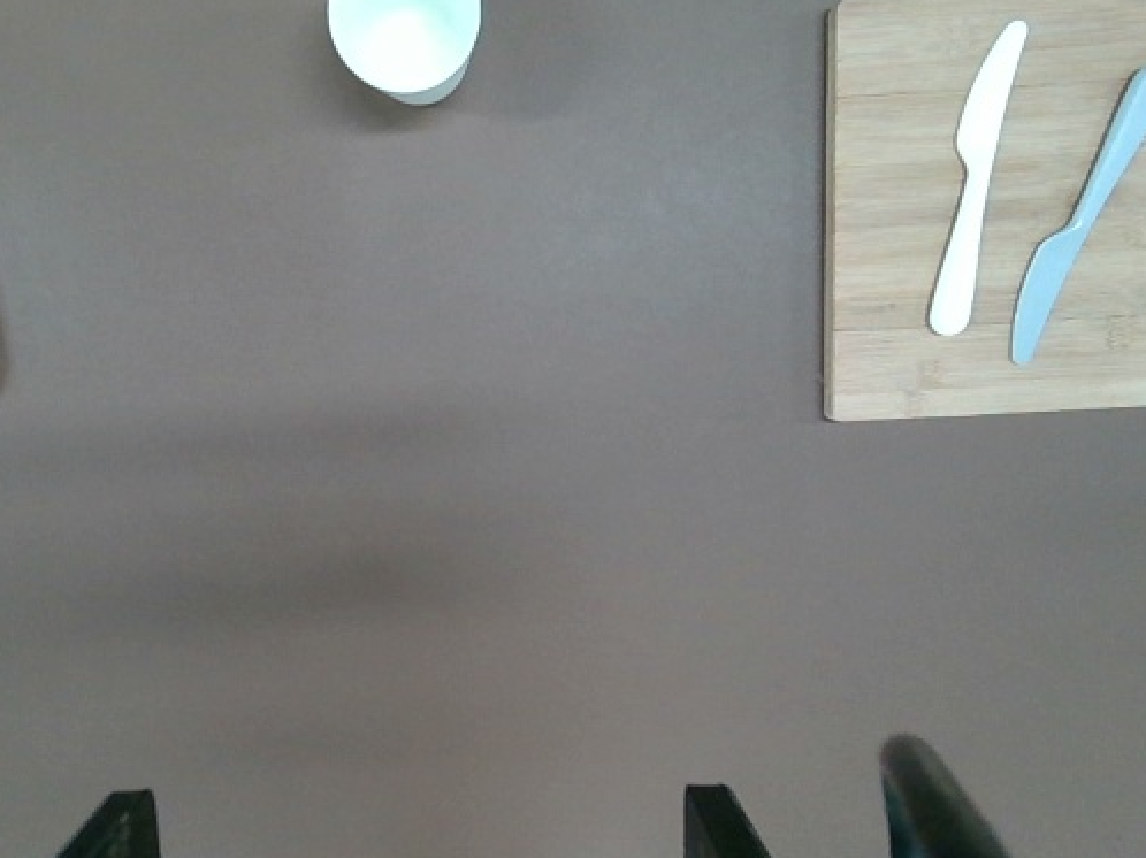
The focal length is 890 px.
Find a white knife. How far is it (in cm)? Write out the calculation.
Location: (983, 116)
Endpoints: (941, 334), (1002, 30)
Span in pixels = √((1002 - 941)² + (334 - 30)²) = 310 px
Physical span ≈ 16.9 cm
Distance = focal length · physical span / span in pixels = 890 · 16.9 / 310 = 48.5 cm
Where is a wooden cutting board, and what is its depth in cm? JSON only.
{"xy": [1126, 343], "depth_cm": 52.3}
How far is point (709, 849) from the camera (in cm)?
12.9
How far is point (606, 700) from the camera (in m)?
0.591
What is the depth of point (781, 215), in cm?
52.9
